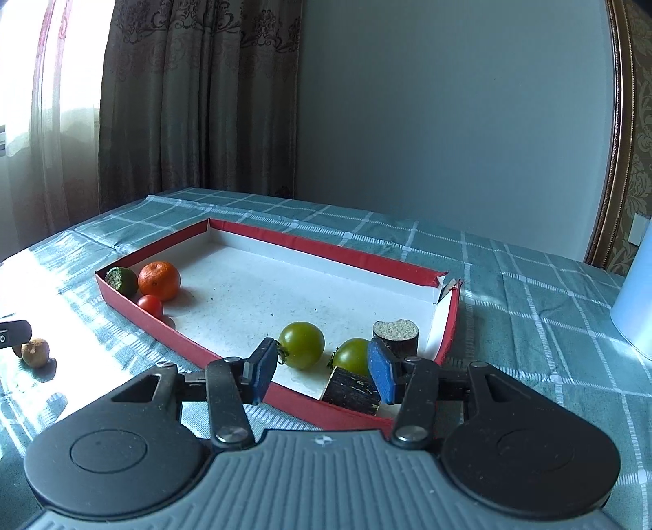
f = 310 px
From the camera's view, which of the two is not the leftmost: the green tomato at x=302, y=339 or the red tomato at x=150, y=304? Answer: the green tomato
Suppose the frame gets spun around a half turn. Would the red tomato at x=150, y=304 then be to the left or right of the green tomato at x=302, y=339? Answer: right
